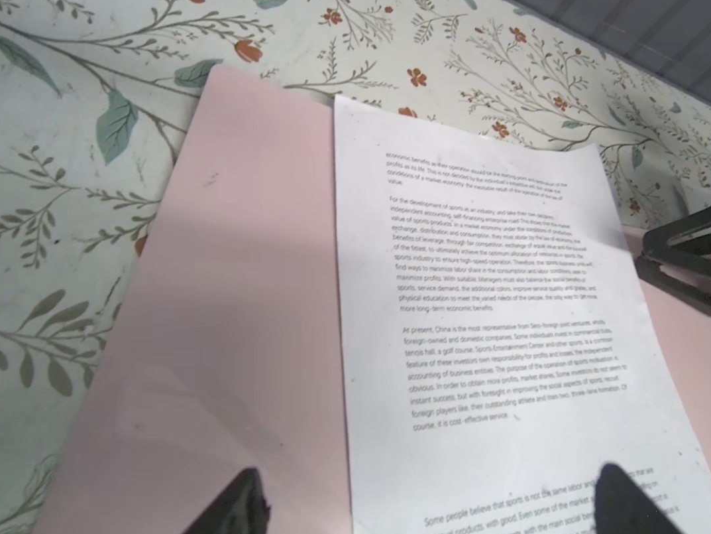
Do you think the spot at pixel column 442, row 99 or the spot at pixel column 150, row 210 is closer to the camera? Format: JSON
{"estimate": "spot at pixel column 150, row 210"}

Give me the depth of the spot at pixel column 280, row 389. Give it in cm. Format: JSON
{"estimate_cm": 20.9}

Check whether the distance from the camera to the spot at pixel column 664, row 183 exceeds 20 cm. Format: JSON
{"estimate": true}

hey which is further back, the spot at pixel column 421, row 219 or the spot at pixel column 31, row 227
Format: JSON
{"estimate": "spot at pixel column 421, row 219"}

